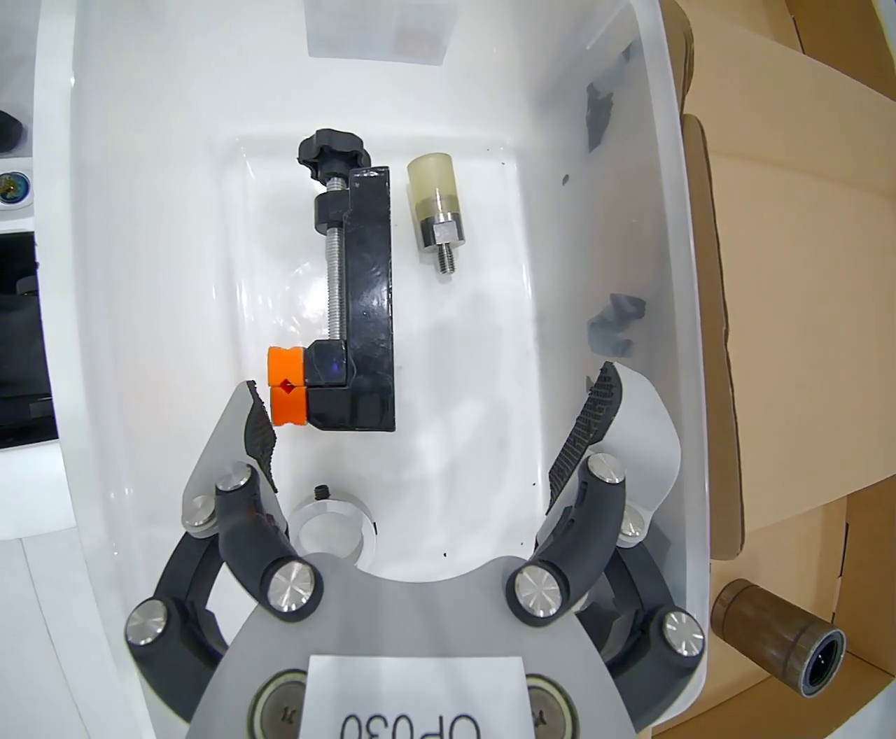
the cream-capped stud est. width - 27 mm
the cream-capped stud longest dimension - 65 mm
